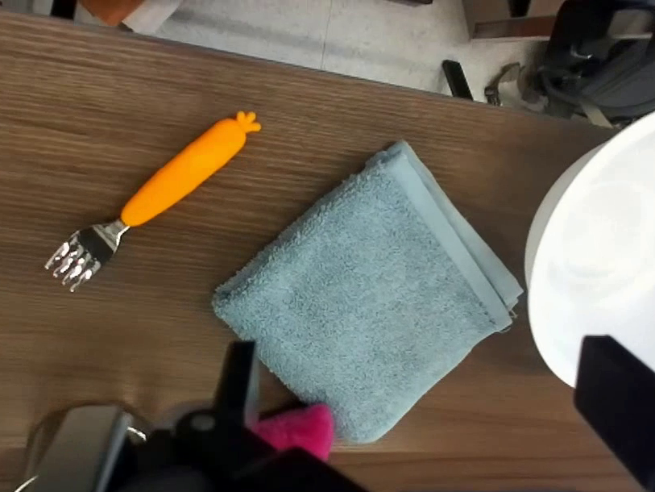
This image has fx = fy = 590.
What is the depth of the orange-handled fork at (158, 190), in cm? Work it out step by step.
Real size ≈ 15.7 cm
Edge pixels: (57, 277), (251, 112)
Apparent size = √((251 − 57)² + (277 − 112)²) = 255 px
Depth = focal length × real size / apparent size = 590 × 15.7 / 255 = 36.3 cm
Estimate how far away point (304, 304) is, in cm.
40.8
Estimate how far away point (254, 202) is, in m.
0.387
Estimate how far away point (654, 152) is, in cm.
40.4
